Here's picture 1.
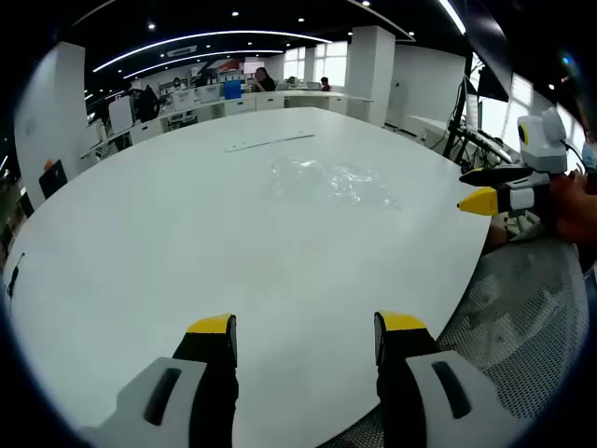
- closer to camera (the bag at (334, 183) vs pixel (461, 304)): Pixel (461, 304)
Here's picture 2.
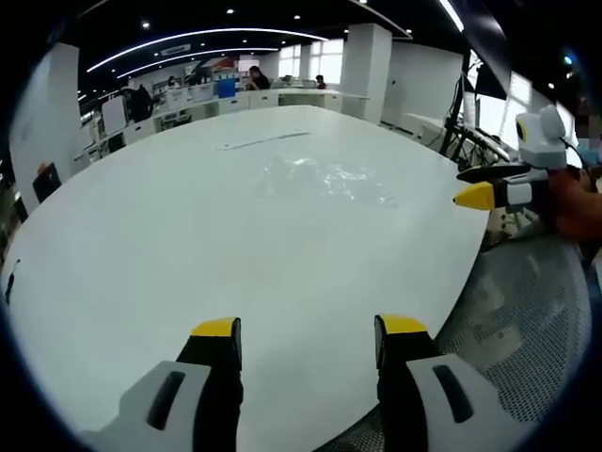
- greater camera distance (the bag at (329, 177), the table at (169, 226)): The bag
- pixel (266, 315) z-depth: 0.176 m
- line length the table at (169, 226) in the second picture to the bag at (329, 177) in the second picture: 0.304 m
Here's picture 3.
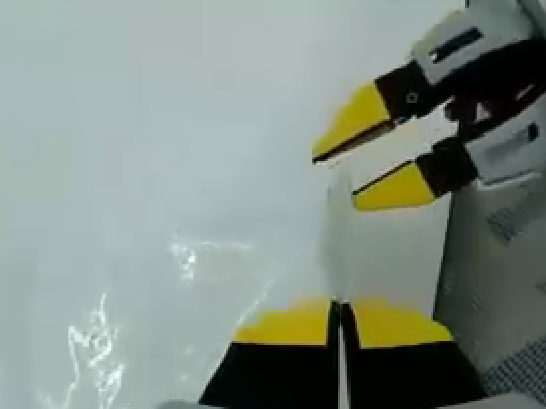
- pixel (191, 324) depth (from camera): 0.227 m
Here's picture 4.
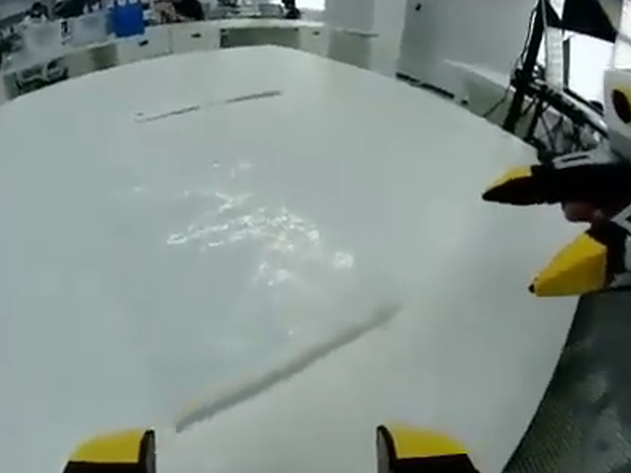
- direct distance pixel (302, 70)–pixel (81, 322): 0.819 m
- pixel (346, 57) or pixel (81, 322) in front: Pixel (81, 322)
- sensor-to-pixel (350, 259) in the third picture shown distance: 0.266 m
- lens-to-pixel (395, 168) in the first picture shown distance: 0.459 m
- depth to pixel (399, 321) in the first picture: 0.084 m
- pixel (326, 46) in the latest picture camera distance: 3.134 m
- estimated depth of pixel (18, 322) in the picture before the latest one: 0.205 m
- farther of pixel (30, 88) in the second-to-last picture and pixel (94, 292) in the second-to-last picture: Pixel (30, 88) in the second-to-last picture
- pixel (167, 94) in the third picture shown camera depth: 0.329 m
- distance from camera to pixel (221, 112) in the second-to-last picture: 0.325 m
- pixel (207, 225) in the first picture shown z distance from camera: 0.269 m
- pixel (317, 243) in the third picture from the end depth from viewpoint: 0.252 m
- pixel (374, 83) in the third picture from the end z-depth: 3.339 m
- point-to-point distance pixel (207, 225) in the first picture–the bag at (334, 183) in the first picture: 0.242 m
